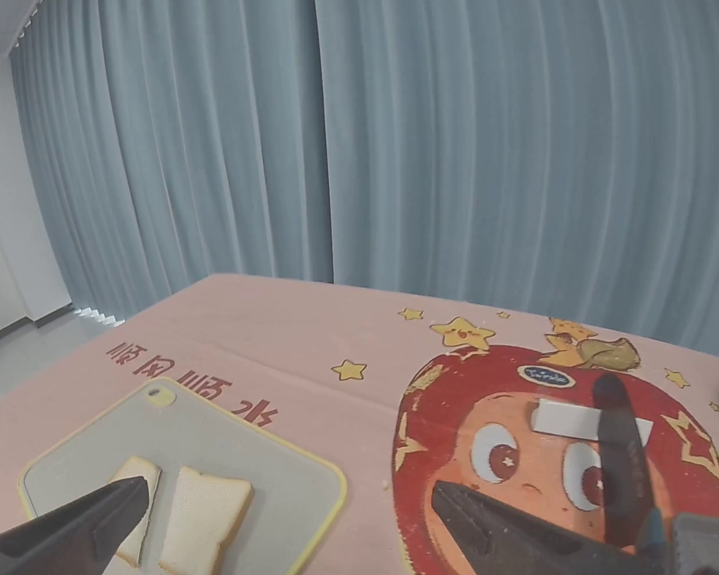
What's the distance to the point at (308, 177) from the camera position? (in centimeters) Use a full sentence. Measured from the camera, the point at (308, 177) is 99.5 cm away.
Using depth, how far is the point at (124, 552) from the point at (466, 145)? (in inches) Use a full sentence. The vector from the point at (124, 552) to the point at (466, 145) has a length of 40.3 in.
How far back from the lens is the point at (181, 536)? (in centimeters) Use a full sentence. Looking through the camera, the point at (181, 536) is about 12.7 cm away.
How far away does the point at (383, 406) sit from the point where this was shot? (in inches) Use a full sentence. In this image, the depth of the point at (383, 406) is roughly 10.6 in.
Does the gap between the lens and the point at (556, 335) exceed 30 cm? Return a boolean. True
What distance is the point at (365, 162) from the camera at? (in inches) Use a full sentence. From where the picture was taken, the point at (365, 162) is about 37.6 in away.
